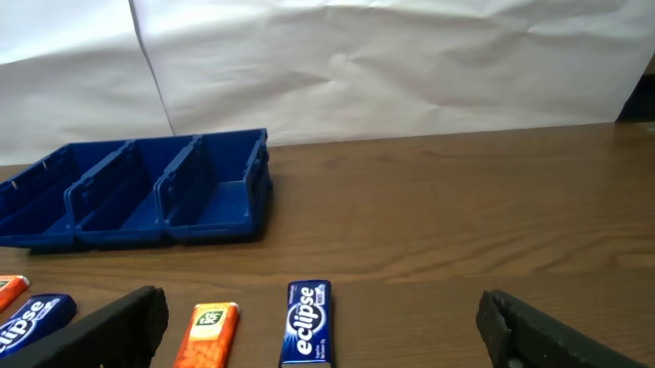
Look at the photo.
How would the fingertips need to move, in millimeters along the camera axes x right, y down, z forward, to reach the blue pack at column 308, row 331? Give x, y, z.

(-14, 81, 159)

